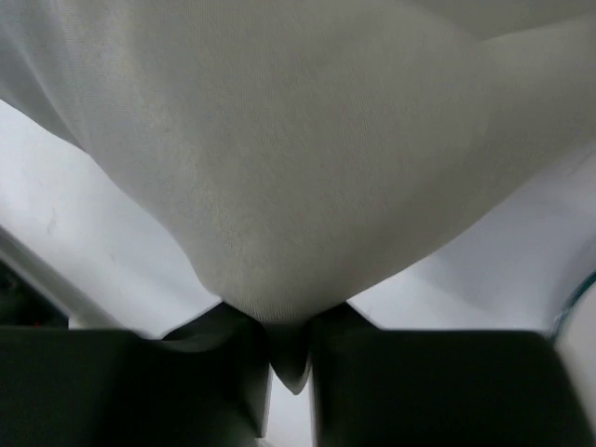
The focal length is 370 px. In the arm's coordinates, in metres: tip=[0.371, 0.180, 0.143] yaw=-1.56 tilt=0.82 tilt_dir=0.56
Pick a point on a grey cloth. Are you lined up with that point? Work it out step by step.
Grey cloth: pixel (311, 143)
Spot straight below the gripper: (378, 222)
Error right in the picture ≈ 0.021 m (as if seen from straight overhead; perspective puts the point's pixel left of the landing spot)
Error up in the picture ≈ 0.049 m
Picture right, in the arm's axes = (cos(yaw), sin(yaw)) = (cos(-1.56), sin(-1.56)) = (0.011, -1.000)
Picture up, in the arm's axes = (-sin(yaw), cos(yaw)) = (1.000, 0.011)
Move = error right × picture right + error up × picture up = 0.021 × (0.011, -1.000) + 0.049 × (1.000, 0.011) = (0.049, -0.020) m
Goal = tip + move = (0.371, 0.180) + (0.049, -0.020) = (0.420, 0.160) m
Distance to move = √(0.049² + (-0.020)²) = 0.053 m
Lined up (within 0.02 m)? 0.053 ≥ 0.02, so no
